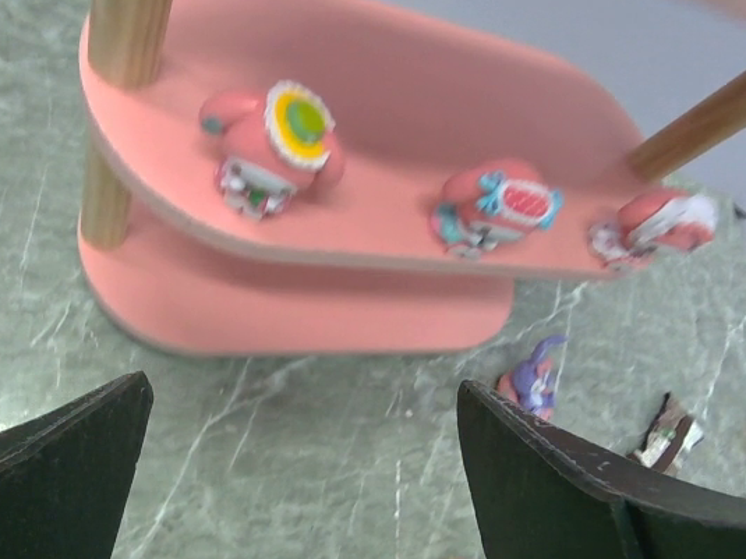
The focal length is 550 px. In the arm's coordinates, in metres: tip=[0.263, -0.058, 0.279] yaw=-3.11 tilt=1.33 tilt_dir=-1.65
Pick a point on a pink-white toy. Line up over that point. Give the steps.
Pink-white toy: at (283, 151)
Spot straight below the gripper: (150, 493)
Gap right in the picture ~ -0.003 m
Gap up in the picture ~ 0.094 m
Picture right, in the arm's axes = (cos(yaw), sin(yaw)) = (cos(-3.11), sin(-3.11)) = (-1.000, -0.032)
Picture up, in the arm's axes = (-sin(yaw), cos(yaw)) = (0.032, -1.000)
Move = gap right * picture right + gap up * picture up = -0.003 * (-1.000, -0.032) + 0.094 * (0.032, -1.000) = (0.006, -0.094) m
Goal = tip + move = (0.263, -0.058) + (0.006, -0.094) = (0.269, -0.152) m
Length of the move = sqrt(0.006**2 + (-0.094)**2) = 0.094 m
Already lined up (within 0.02 m)? 0.094 >= 0.02, so no
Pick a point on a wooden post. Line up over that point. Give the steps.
Wooden post: at (741, 102)
Spot straight below the gripper: (150, 493)
Gap right in the picture ~ 0.279 m
Gap up in the picture ~ 0.218 m
Picture right, in the arm's axes = (cos(yaw), sin(yaw)) = (cos(-3.11), sin(-3.11)) = (-1.000, -0.032)
Picture up, in the arm's axes = (-sin(yaw), cos(yaw)) = (0.032, -1.000)
Move = gap right * picture right + gap up * picture up = 0.279 * (-1.000, -0.032) + 0.218 * (0.032, -1.000) = (-0.272, -0.227) m
Goal = tip + move = (0.263, -0.058) + (-0.272, -0.227) = (-0.009, -0.285) m
Length of the move = sqrt((-0.272)**2 + (-0.227)**2) = 0.354 m
Already lined up (within 0.02 m)? 0.354 >= 0.02, so no
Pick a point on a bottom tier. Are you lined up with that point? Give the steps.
Bottom tier: at (187, 297)
Spot straight below the gripper: (150, 493)
Gap right in the picture ~ 0.003 m
Gap up in the picture ~ 0.135 m
Picture right, in the arm's axes = (cos(yaw), sin(yaw)) = (cos(-3.11), sin(-3.11)) = (-1.000, -0.032)
Picture up, in the arm's axes = (-sin(yaw), cos(yaw)) = (0.032, -1.000)
Move = gap right * picture right + gap up * picture up = 0.003 * (-1.000, -0.032) + 0.135 * (0.032, -1.000) = (0.001, -0.135) m
Goal = tip + move = (0.263, -0.058) + (0.001, -0.135) = (0.264, -0.193) m
Length of the move = sqrt(0.001**2 + (-0.135)**2) = 0.135 m
Lined up (within 0.02 m)? 0.135 >= 0.02, so no
